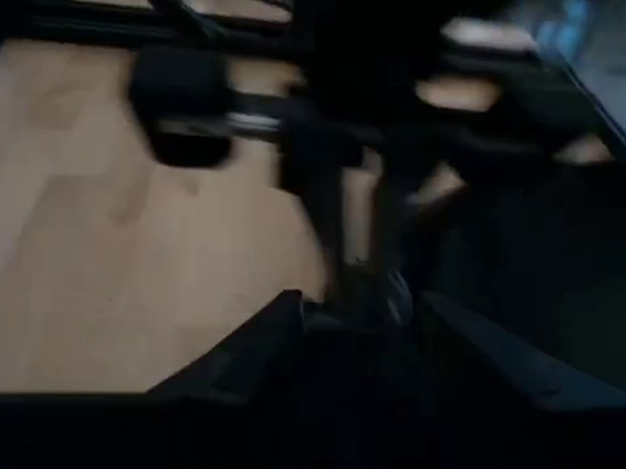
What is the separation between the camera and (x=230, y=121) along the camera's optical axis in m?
0.167

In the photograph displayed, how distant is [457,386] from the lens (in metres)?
0.076

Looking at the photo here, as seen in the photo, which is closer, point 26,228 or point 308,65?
point 308,65

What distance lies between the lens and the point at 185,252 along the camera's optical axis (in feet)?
1.076

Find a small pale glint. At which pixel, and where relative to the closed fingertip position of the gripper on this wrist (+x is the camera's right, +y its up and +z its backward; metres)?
(393, 298), offset (0.018, -0.005, -0.047)

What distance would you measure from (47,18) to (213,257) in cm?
42.6

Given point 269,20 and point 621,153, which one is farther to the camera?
point 269,20

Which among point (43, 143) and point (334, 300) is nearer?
point (334, 300)

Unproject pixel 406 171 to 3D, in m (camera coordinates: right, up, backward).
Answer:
(0.037, 0.025, -0.167)

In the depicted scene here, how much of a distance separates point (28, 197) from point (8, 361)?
0.143 metres

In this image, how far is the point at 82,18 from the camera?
0.542 meters

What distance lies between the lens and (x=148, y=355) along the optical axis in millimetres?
273

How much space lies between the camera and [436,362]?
0.086 meters

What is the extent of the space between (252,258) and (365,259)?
0.187 meters

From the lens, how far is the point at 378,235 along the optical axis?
0.527 feet

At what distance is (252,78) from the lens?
524 millimetres

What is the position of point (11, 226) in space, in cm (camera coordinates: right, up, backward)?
(-23.0, 0.6, -32.2)

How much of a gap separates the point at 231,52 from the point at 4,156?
30.1cm
